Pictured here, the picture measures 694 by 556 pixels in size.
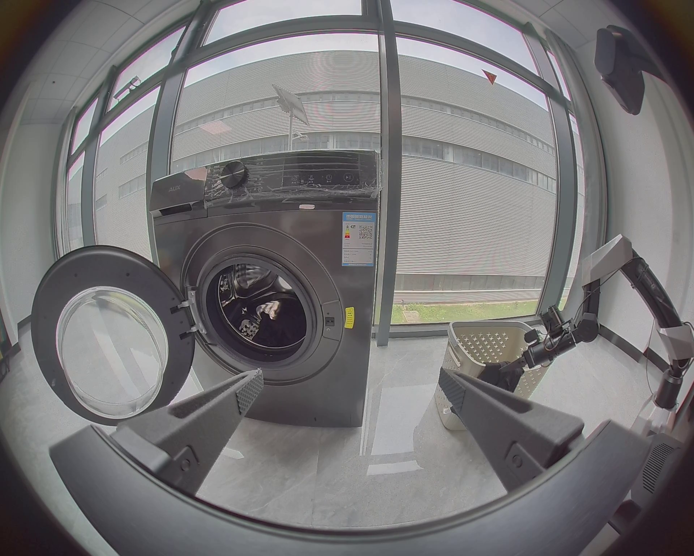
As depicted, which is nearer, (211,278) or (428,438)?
(211,278)

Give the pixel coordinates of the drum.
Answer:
(260,314)

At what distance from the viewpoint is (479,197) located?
3.067ft

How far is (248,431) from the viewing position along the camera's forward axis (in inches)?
20.46

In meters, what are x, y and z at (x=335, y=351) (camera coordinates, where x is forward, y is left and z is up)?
(0.459, 0.027, -0.189)

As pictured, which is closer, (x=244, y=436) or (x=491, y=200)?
(x=244, y=436)

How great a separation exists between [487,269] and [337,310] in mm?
1173

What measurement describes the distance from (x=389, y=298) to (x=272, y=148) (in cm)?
104.6

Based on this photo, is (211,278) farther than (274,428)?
No

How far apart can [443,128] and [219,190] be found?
3.747 ft

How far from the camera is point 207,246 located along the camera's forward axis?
38.3 cm

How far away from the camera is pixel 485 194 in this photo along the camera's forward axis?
0.929 metres

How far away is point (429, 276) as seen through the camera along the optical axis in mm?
1094

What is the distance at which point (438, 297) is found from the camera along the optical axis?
1.137 meters

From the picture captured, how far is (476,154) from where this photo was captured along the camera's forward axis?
85.0 cm

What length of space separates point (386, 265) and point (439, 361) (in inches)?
23.80

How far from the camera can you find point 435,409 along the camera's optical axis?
2.059 feet

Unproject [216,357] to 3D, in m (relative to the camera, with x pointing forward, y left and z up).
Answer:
(0.484, 0.402, -0.247)
